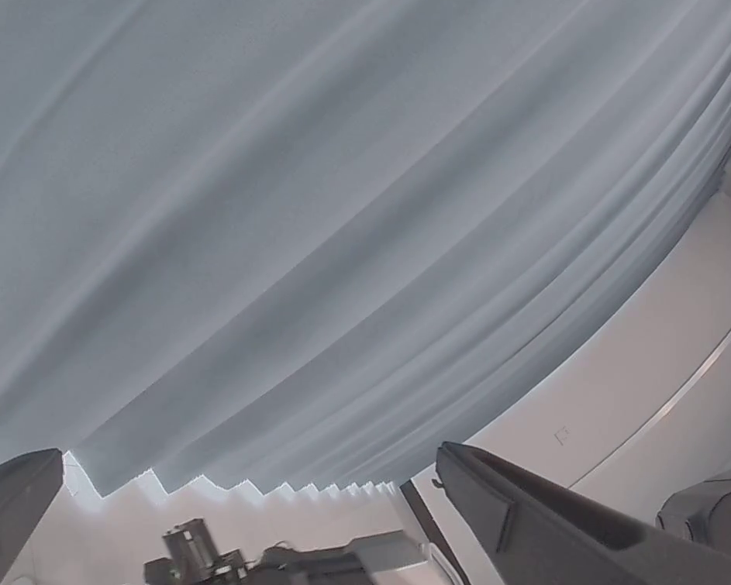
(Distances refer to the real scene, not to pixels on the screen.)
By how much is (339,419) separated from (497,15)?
0.909 meters

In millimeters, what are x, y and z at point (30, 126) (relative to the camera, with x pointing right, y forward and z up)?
(-294, 257, 151)

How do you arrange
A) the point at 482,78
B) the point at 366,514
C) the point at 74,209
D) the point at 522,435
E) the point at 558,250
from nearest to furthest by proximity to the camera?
the point at 74,209 < the point at 482,78 < the point at 558,250 < the point at 366,514 < the point at 522,435

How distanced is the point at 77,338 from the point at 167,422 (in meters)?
0.254

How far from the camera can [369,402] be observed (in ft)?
3.366

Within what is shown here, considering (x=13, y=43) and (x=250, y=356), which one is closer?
(x=13, y=43)

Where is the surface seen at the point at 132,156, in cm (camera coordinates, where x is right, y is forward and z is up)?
(-18.6, 27.6, 11.2)

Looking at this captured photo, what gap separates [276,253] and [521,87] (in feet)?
1.425

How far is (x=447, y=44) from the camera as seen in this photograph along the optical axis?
0.395 m

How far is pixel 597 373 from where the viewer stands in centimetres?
221.8

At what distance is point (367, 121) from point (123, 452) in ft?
2.279

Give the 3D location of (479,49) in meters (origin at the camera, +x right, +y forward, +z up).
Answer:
(0.137, 0.399, 0.255)

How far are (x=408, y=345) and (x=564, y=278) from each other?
1.896 feet

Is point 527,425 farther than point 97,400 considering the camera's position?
Yes

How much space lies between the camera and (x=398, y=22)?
1.263 ft

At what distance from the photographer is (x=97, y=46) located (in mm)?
248

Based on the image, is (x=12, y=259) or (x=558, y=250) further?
(x=558, y=250)

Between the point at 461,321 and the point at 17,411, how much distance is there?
0.889 metres

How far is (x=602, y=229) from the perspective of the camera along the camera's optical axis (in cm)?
107.1

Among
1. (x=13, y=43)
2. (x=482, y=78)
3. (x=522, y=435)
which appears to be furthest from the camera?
(x=522, y=435)

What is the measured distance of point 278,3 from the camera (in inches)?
10.29

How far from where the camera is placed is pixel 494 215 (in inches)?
27.83

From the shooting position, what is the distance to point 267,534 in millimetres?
1092
